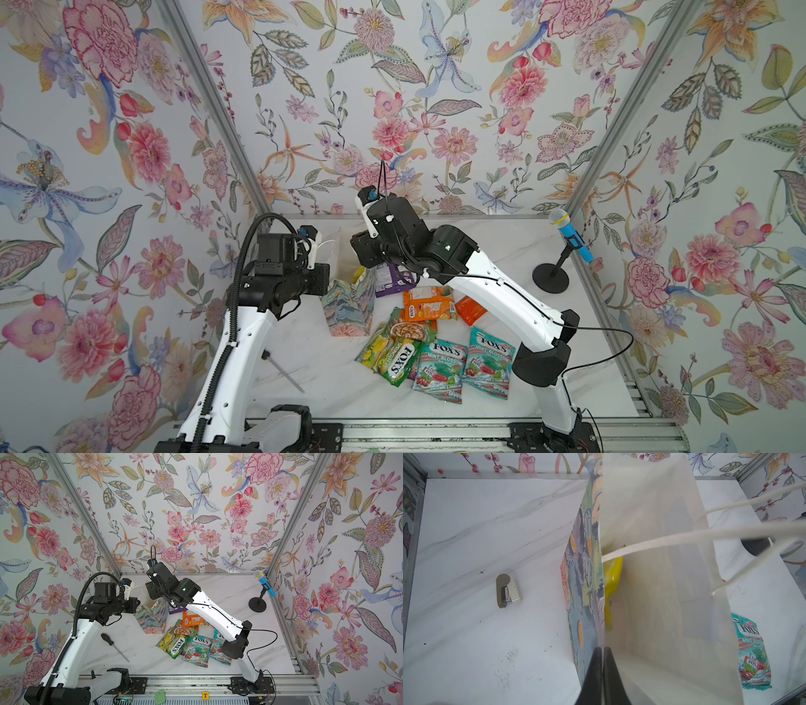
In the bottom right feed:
> I need to know whether the small stapler located at (507,590) is less than 50cm from the hand's fingertips. Reply YES or NO.
YES
